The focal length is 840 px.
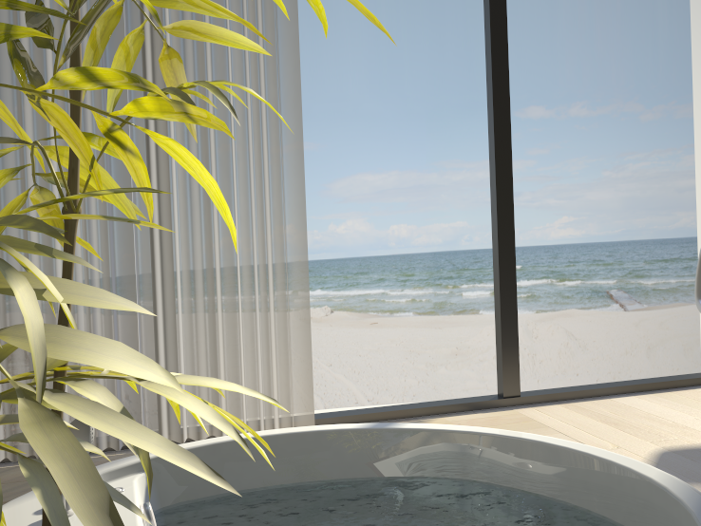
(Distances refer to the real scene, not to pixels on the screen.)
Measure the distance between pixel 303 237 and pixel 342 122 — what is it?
1082cm

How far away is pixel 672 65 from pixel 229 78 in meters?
12.4

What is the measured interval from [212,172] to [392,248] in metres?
11.0

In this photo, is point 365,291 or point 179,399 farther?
point 365,291

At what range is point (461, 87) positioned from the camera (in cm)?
1374

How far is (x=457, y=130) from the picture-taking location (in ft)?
45.2

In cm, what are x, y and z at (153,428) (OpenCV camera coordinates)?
(-67, 57, 292)

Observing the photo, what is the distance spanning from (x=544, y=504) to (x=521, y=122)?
480 inches

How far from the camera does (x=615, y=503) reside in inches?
81.0

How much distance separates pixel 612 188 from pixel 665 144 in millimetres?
1121

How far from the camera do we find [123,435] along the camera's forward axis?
35 cm

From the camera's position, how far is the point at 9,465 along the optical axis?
2872 mm

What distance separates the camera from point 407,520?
2130 mm

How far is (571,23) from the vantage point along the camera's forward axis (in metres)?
13.7

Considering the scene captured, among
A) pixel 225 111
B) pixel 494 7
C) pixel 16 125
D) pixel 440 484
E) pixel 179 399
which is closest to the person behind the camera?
pixel 179 399

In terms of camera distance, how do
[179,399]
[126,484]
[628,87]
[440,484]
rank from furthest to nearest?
1. [628,87]
2. [440,484]
3. [126,484]
4. [179,399]

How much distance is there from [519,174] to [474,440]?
1184 cm

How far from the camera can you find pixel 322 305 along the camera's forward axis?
1369cm

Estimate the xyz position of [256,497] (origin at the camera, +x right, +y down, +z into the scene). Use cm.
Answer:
(-26, 65, 236)

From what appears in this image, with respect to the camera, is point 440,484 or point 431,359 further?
point 431,359

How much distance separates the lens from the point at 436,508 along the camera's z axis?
221cm

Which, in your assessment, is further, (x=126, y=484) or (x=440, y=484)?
(x=440, y=484)

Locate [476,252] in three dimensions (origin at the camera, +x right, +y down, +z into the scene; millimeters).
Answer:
(2090, -183, 13898)
